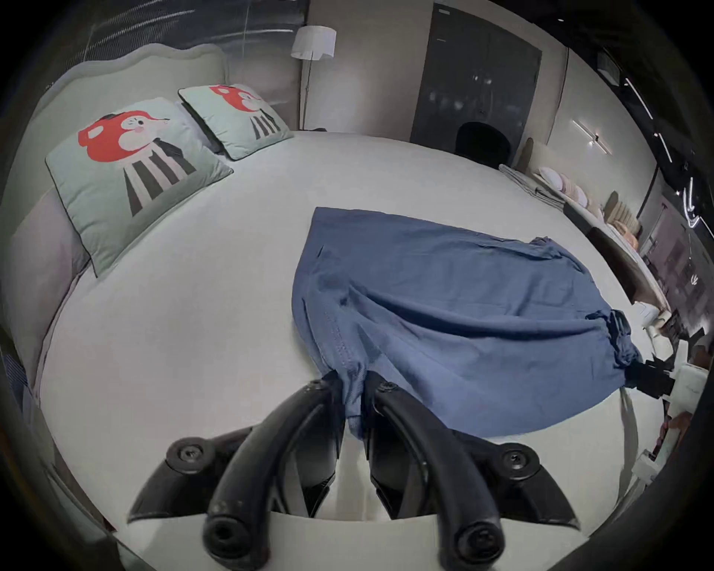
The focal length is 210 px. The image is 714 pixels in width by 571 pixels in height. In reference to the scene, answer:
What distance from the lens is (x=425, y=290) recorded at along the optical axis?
21.7 cm

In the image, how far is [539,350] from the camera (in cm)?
16.9

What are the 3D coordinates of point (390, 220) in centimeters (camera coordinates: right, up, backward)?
(4.9, 9.7, -30.4)

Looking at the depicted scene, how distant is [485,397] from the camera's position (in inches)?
5.59

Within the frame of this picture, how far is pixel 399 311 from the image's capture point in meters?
0.19

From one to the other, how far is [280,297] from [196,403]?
0.13m

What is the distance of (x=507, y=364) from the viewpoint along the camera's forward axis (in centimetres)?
16.3

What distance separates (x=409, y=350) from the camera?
0.534 feet

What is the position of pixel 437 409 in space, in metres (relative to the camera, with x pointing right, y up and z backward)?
(0.060, -0.094, -0.135)

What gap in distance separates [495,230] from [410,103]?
2.46m

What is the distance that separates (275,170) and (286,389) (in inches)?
19.95

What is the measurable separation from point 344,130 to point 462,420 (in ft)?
9.12

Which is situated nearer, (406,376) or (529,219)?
(406,376)

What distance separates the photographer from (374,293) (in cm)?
20.2

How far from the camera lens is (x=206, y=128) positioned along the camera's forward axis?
462mm

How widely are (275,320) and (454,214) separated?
368 mm

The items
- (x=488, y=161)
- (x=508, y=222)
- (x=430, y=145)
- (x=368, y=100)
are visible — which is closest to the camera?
(x=508, y=222)

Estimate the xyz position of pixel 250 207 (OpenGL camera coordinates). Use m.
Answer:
(-0.188, 0.137, -0.324)

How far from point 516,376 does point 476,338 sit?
0.06 meters

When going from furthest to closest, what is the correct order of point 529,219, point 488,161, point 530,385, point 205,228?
point 488,161 > point 529,219 > point 205,228 > point 530,385

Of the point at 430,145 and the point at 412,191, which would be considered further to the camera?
the point at 430,145

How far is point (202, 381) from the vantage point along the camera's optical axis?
13.8cm

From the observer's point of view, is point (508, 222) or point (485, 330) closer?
point (485, 330)
